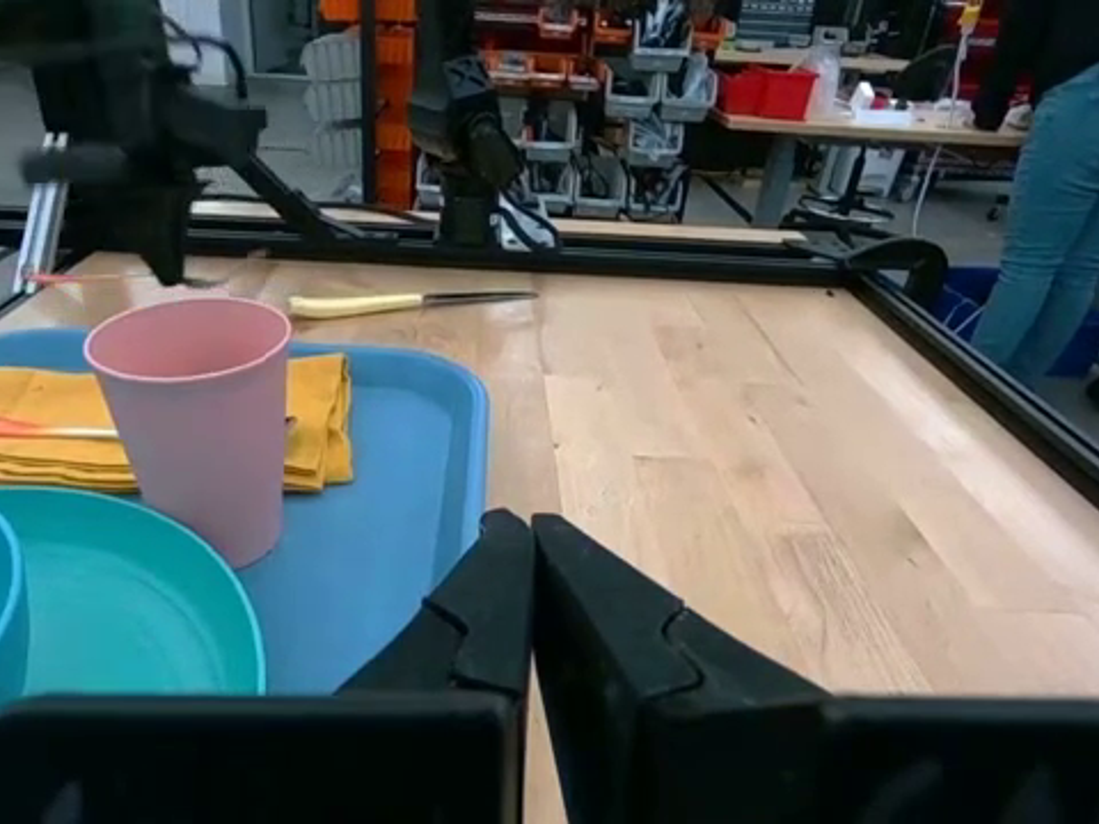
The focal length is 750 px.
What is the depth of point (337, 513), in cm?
39.3
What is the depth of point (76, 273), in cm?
67.1
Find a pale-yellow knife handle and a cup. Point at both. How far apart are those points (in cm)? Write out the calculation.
Pale-yellow knife handle: at (307, 307), depth ≈ 60.9 cm
Cup: at (186, 355), depth ≈ 35.4 cm
Difference in the image plane ≈ 6.1 cm
Depth difference = 60.9 − 35.4 = 25.5 cm
Total distance = √(difference in the image plane² + depth difference²) = √(6.1² + 25.5²) = 26.2 cm
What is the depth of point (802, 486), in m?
0.43
